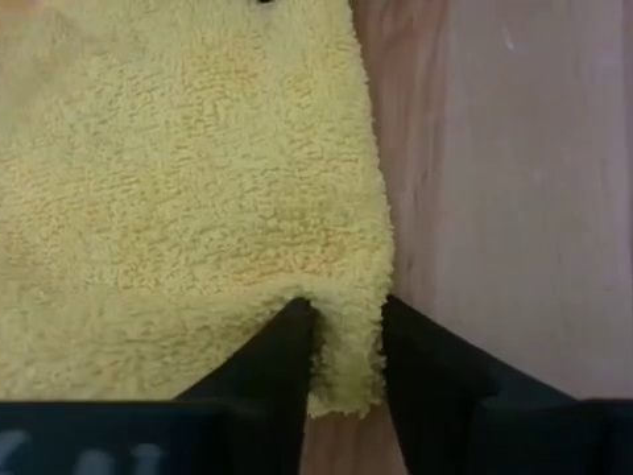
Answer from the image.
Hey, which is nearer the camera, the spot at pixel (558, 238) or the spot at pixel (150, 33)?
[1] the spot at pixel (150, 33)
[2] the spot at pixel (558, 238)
2
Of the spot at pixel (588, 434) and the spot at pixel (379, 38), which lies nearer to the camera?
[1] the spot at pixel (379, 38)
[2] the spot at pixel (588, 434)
2
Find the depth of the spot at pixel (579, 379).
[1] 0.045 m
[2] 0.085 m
2
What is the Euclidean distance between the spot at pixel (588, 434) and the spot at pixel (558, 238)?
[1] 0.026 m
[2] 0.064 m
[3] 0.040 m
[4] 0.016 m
2
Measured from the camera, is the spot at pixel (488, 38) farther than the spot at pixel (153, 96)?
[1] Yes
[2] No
2
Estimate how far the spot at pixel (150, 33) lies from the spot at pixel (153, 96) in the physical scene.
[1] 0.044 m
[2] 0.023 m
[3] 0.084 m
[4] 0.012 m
2
